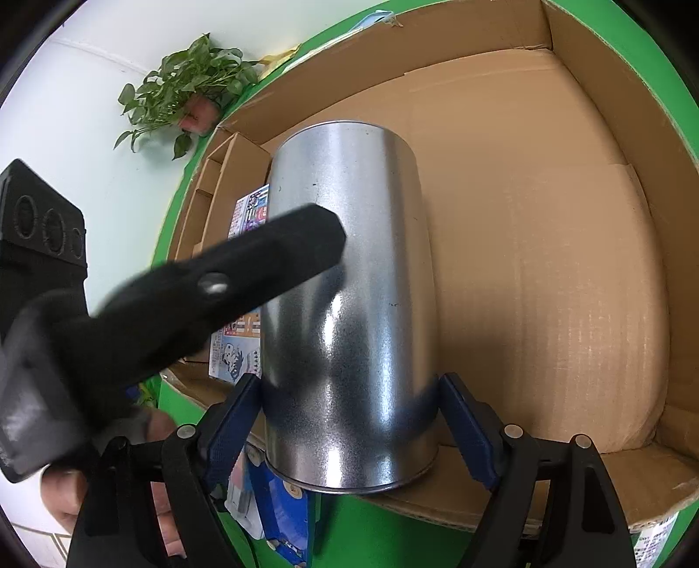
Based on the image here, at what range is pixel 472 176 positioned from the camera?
0.460 feet

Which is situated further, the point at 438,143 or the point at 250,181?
the point at 250,181

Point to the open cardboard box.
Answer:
(612, 109)

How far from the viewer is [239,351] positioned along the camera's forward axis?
0.19 metres

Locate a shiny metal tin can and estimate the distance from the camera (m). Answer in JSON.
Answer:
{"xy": [350, 284], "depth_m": 0.095}

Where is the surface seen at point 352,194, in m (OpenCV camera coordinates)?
(0.001, -0.044, 0.101)

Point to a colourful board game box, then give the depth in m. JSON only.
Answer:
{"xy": [251, 210], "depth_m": 0.242}

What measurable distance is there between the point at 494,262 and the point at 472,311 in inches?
1.13

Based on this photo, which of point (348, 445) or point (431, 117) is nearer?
point (348, 445)

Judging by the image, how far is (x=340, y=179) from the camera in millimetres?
102

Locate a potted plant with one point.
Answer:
[192,88]

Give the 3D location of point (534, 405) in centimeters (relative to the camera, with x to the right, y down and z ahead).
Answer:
(8.9, 4.9, 10.4)

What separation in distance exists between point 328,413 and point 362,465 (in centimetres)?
2.4

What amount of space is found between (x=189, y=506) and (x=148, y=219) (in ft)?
3.48

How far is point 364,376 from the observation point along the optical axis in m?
0.09

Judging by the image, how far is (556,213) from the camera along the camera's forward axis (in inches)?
4.17

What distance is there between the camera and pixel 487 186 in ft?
0.44

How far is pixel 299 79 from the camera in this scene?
203 millimetres

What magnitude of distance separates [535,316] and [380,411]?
0.09 m

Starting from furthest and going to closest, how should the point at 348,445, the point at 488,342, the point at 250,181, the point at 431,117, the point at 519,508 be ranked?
the point at 250,181 > the point at 431,117 > the point at 488,342 > the point at 348,445 > the point at 519,508

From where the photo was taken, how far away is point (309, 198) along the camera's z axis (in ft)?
0.34
